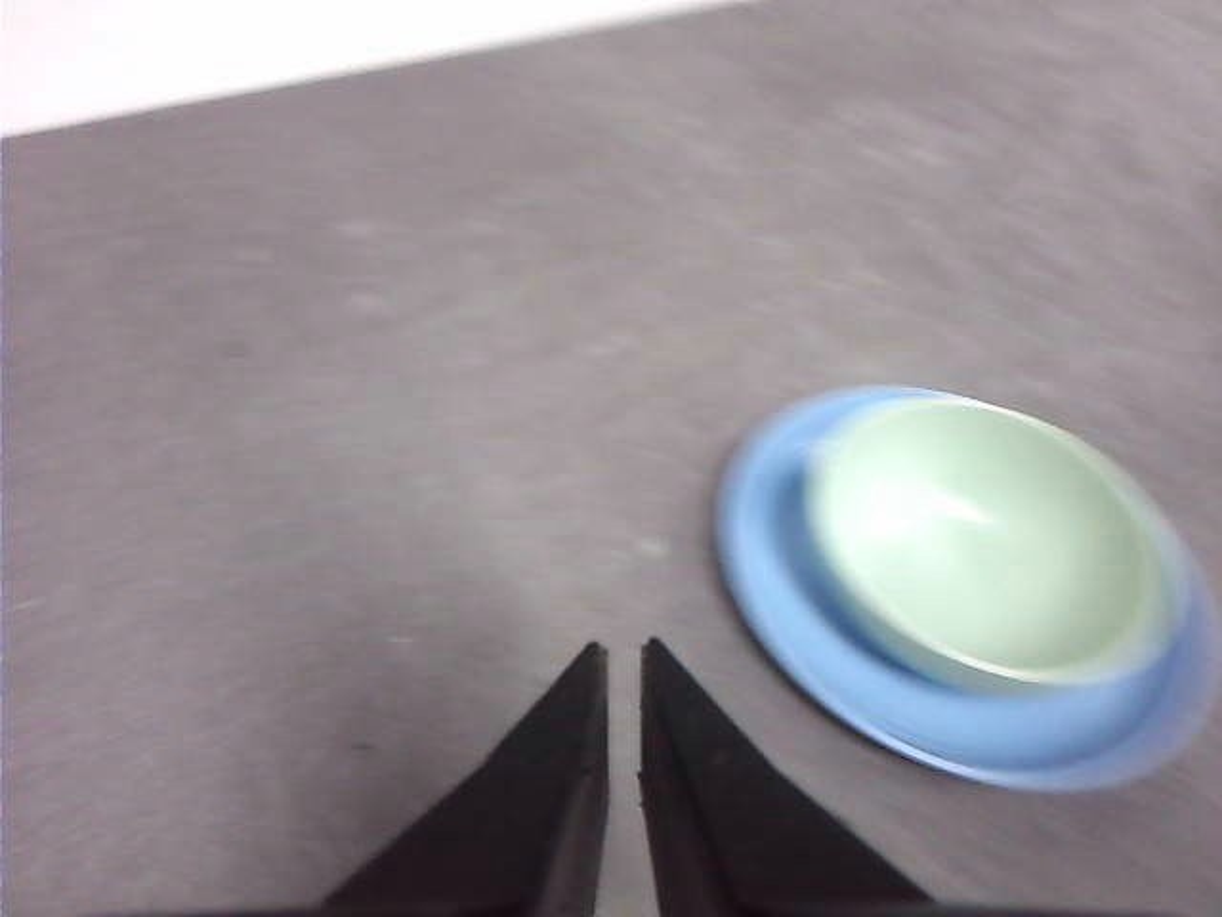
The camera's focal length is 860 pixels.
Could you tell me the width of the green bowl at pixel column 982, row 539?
141 mm

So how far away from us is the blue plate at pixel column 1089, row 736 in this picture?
348 mm

